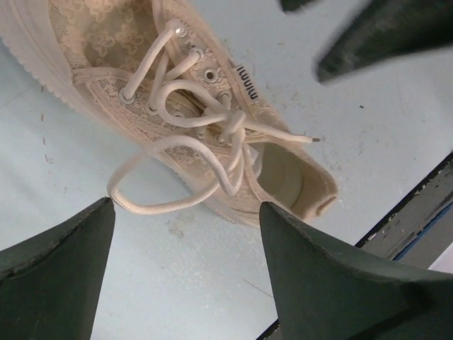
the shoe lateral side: left
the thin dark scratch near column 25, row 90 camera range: 19.2 centimetres
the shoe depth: 17.7 centimetres
